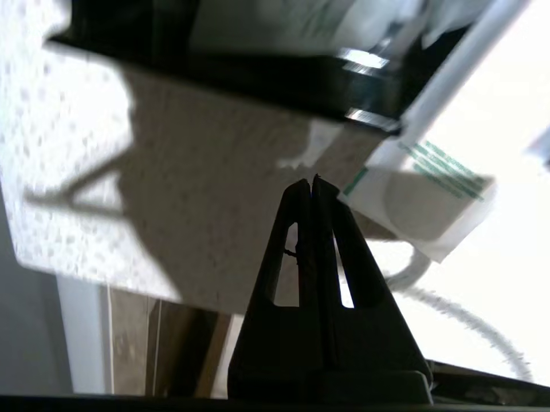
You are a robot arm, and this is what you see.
distance the surface at 160,276 and the surface at 333,169 -> about 10.2 cm
Which object has the greater depth, the surface at 324,129 or the surface at 213,302? -> the surface at 213,302
For the surface at 149,285 and the surface at 333,169, how much farther from the camera is the first? -> about 4.3 cm
